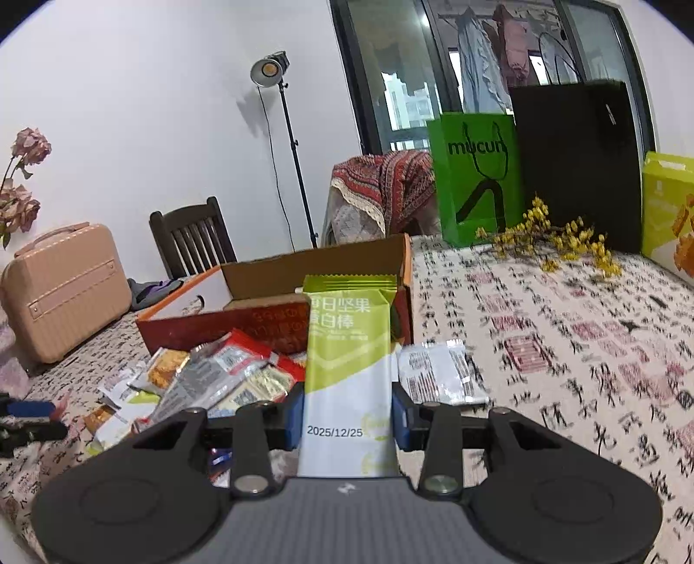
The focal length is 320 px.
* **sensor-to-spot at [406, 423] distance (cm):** 10
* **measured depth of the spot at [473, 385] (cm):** 23
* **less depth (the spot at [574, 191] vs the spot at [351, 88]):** spot at [574, 191]
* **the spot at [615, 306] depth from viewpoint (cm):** 29
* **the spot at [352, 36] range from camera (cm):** 153
